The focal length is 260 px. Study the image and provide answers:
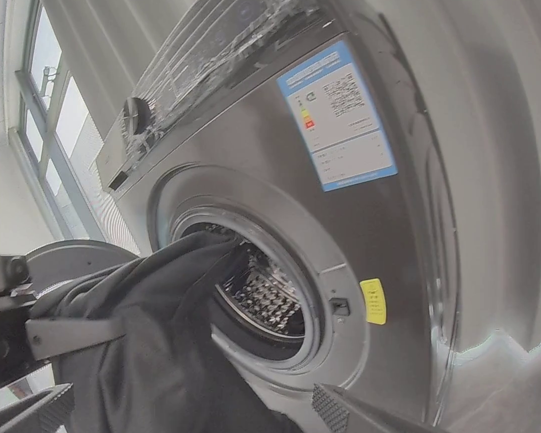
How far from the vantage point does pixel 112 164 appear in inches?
17.91

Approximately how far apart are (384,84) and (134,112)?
1.043 ft

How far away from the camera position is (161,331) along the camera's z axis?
13.4 centimetres

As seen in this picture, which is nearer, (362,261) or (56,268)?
(362,261)

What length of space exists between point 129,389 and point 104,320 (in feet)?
0.146

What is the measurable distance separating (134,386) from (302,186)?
219mm

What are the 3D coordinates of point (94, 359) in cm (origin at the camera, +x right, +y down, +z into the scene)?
(-10.2, 8.5, 11.5)

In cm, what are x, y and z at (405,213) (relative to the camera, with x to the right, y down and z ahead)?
(11.2, -0.5, 21.4)

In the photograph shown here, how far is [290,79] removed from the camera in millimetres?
220

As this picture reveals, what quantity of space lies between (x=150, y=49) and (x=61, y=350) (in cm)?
100.2

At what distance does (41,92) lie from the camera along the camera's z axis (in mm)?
1810

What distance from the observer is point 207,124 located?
289 mm

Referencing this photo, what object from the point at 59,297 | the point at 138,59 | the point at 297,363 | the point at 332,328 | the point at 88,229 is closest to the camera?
the point at 59,297

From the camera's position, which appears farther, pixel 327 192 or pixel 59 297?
pixel 327 192

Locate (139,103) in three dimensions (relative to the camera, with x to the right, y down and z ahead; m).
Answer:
(-0.177, -0.171, 0.332)

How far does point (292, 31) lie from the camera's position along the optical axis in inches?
7.82

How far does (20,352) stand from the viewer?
99 mm

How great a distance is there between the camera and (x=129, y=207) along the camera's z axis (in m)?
0.505

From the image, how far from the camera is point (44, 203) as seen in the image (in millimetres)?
2765

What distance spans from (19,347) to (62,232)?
12.771 feet

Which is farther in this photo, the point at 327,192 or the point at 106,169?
the point at 106,169

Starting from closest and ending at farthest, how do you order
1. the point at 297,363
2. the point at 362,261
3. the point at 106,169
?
1. the point at 362,261
2. the point at 297,363
3. the point at 106,169

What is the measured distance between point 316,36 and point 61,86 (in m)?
2.462
